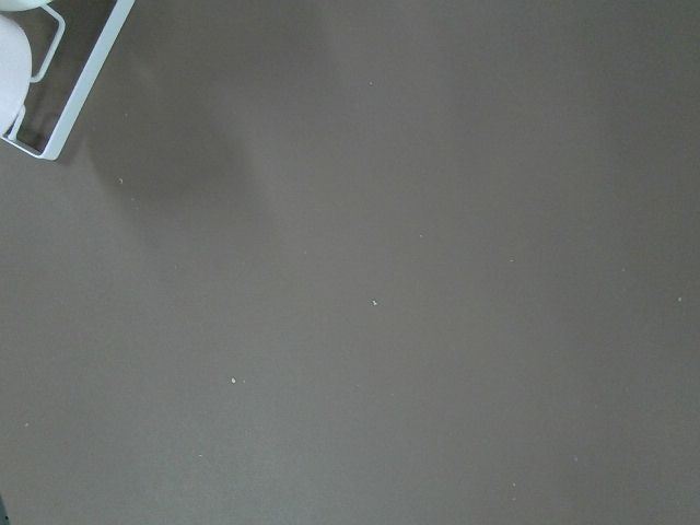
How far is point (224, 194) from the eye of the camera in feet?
1.09

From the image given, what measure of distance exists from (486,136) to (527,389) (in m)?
0.17

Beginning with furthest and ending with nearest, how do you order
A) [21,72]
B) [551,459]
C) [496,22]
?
1. [551,459]
2. [496,22]
3. [21,72]

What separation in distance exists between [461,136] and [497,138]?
0.02m

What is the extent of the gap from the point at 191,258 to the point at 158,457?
141mm

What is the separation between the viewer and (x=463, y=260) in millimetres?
328

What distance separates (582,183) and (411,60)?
132mm

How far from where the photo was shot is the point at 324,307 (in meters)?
0.34

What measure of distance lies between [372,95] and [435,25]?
5.8 centimetres

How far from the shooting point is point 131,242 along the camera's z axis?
0.34m

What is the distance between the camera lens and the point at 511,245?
32.6 cm

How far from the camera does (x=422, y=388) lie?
0.34 metres

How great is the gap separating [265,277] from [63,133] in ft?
0.53

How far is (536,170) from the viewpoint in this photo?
1.053 feet

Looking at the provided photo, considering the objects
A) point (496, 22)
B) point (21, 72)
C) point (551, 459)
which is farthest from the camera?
point (551, 459)

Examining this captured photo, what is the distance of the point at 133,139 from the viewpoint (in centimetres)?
33.2

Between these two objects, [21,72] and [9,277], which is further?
[9,277]

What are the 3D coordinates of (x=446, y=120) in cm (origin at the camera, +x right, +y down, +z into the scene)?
(6.1, -9.1, 32.1)

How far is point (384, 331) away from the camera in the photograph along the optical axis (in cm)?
33.5

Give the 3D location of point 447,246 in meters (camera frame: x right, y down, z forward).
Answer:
(0.063, -0.012, 0.328)

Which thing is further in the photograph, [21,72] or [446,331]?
[446,331]

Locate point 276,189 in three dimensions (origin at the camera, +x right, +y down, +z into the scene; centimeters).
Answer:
(-4.8, -4.9, 33.1)

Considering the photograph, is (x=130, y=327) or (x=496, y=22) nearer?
(x=496, y=22)
